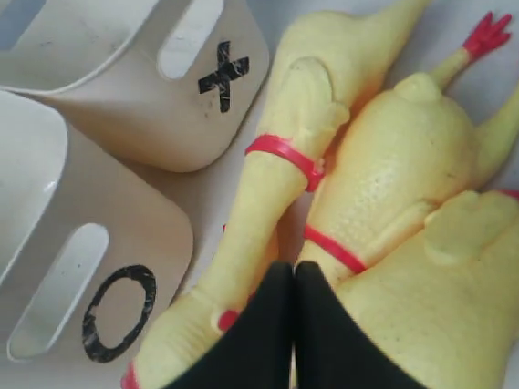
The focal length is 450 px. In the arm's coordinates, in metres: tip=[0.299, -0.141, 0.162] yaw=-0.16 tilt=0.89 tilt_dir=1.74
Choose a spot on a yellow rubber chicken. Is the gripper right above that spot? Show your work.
Yellow rubber chicken: pixel (447, 303)
Where the gripper would land: (376, 338)
Gap right in the image ≈ 0.032 m
Gap up in the image ≈ 0.013 m
Image right, in the arm's axes = (cos(yaw), sin(yaw)) = (cos(-0.16), sin(-0.16)) = (0.987, -0.159)
Image up, in the arm's axes = (-sin(yaw), cos(yaw)) = (0.159, 0.987)
Move = gap right * image right + gap up * image up = 0.032 * (0.987, -0.159) + 0.013 * (0.159, 0.987) = (0.034, 0.008) m
Target = tip + move = (0.299, -0.141) + (0.034, 0.008) = (0.333, -0.133) m
Length of the move = sqrt(0.034^2 + 0.008^2) = 0.035 m
Lined up (within 0.02 m)? 0.035 >= 0.02, so no
